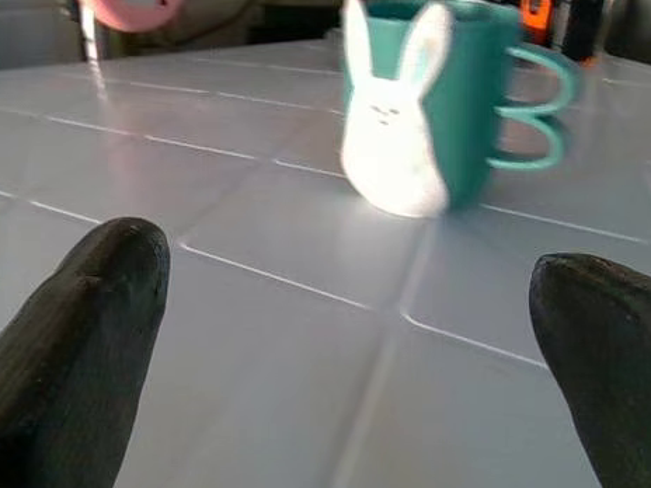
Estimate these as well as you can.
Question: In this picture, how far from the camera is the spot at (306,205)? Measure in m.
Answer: 0.295

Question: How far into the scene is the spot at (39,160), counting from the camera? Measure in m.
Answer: 0.355

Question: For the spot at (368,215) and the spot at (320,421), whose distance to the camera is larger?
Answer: spot at (368,215)

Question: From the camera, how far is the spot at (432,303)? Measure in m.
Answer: 0.221

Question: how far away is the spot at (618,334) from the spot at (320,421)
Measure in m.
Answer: 0.109

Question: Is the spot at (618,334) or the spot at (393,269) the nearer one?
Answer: spot at (618,334)

